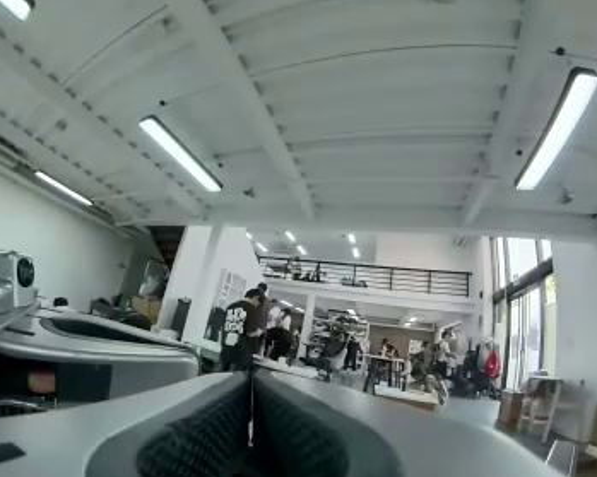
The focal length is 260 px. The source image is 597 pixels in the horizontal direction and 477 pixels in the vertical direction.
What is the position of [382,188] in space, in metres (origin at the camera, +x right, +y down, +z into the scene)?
(1.042, -0.607, 3.173)

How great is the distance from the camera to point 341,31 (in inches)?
58.42

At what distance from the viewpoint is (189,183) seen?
145.93 inches

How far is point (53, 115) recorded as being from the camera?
7.453ft

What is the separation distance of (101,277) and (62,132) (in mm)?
3044

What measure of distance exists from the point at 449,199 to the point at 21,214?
683.6cm

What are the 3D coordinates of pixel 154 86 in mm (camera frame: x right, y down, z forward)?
(-1300, -1462, 1982)

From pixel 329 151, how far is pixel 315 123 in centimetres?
40.3

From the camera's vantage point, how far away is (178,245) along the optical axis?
451.9cm

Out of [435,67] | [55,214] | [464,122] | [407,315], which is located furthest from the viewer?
[407,315]

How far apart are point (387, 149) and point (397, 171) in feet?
1.28

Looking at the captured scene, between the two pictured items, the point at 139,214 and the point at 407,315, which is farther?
the point at 407,315

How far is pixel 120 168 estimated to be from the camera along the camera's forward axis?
343.2cm

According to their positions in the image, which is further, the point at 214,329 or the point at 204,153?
the point at 214,329

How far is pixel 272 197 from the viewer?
3.78 meters

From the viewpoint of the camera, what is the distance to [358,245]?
5.47 metres

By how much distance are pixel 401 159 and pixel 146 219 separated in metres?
4.24

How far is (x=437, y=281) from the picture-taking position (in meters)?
5.47

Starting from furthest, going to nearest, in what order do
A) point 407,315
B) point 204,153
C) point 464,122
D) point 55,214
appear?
1. point 407,315
2. point 55,214
3. point 204,153
4. point 464,122

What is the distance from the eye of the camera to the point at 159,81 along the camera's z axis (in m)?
1.94

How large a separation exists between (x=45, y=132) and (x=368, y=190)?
4.76 meters

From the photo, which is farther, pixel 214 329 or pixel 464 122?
pixel 214 329

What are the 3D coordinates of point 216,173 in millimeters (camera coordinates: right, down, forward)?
(-1105, -901, 3346)
